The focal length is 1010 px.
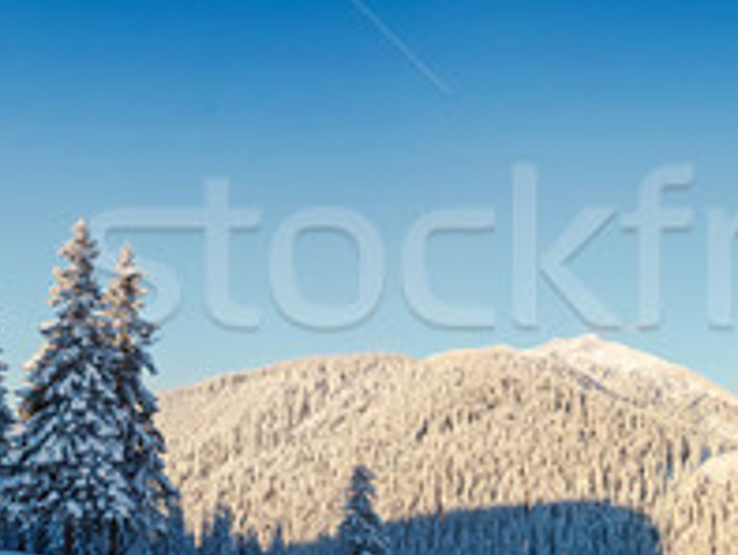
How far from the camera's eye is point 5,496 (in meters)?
39.0

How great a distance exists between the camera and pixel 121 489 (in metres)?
38.9

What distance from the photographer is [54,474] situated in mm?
38653

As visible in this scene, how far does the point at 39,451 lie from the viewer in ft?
126

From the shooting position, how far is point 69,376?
126ft

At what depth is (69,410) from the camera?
3844 centimetres

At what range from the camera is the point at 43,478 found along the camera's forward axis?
126 feet

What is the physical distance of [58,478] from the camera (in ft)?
127

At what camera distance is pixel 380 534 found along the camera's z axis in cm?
5643
